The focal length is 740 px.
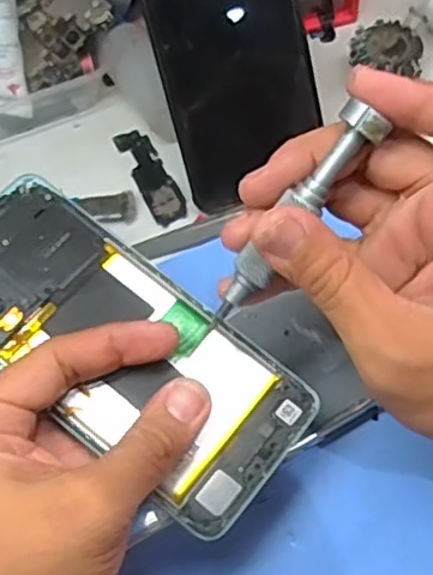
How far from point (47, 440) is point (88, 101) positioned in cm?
23.8

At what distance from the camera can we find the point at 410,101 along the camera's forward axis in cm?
24.7

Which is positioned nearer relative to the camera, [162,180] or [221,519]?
[221,519]

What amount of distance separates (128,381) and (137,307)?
0.032 m

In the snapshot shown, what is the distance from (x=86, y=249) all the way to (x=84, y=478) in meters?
0.115

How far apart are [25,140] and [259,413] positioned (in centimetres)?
24.5

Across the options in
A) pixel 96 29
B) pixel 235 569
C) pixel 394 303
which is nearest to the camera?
pixel 394 303

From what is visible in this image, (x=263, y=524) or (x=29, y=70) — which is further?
(x=29, y=70)

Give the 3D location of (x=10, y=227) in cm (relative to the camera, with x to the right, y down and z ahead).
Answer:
(-8.8, -2.5, 32.3)

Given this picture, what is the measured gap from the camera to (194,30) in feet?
1.243

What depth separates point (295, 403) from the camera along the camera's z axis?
0.986ft

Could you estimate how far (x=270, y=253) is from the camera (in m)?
0.255

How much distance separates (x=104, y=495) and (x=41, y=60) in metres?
0.293

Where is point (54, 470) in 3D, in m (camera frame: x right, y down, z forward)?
(-0.057, 0.064, 0.260)

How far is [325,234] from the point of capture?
0.829 ft

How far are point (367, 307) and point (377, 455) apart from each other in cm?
11.8

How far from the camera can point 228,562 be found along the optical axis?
313mm

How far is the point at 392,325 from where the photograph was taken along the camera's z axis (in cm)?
23.9

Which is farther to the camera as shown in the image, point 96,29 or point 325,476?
point 96,29

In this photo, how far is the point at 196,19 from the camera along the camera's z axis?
0.378 meters

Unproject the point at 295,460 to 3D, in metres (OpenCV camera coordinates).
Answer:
(0.036, 0.080, 0.335)

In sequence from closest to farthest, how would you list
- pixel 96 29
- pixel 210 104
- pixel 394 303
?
pixel 394 303 → pixel 210 104 → pixel 96 29

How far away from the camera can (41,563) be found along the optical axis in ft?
0.753
